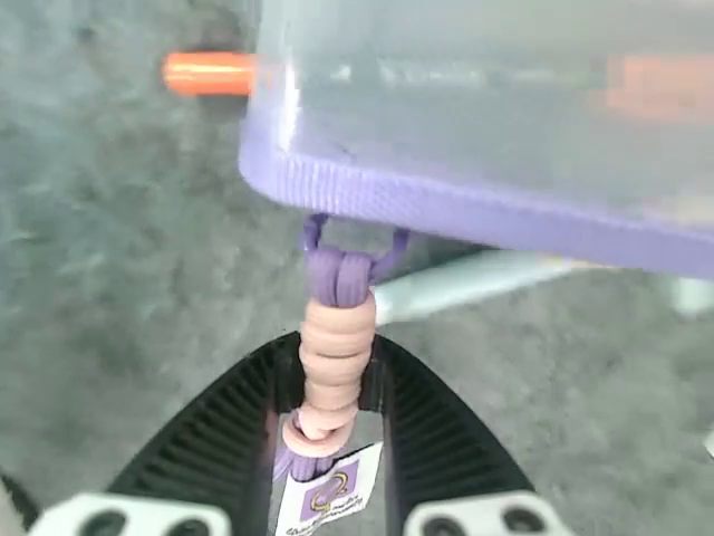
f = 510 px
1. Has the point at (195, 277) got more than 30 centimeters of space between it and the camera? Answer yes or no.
no
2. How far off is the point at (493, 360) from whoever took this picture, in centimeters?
about 18.6 centimeters
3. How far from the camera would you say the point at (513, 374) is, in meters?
about 0.189 meters
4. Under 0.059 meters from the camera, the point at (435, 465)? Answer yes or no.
no
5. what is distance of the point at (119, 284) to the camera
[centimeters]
about 17.3 centimeters
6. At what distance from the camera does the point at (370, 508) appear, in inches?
about 9.0 inches
